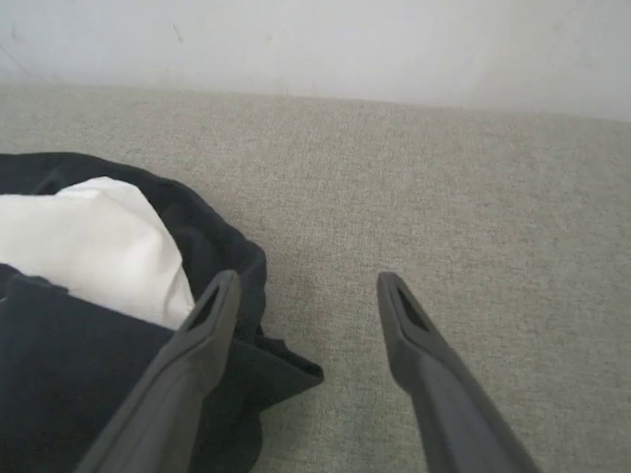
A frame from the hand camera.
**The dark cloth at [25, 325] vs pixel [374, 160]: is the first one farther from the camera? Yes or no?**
No

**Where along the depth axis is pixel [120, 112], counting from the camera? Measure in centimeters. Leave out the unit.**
30.1

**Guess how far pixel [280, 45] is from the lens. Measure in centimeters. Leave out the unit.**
39.5

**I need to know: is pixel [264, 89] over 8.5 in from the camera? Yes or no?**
Yes

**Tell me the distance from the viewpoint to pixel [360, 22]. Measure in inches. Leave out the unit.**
14.2

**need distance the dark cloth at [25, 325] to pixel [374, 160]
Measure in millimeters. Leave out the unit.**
212

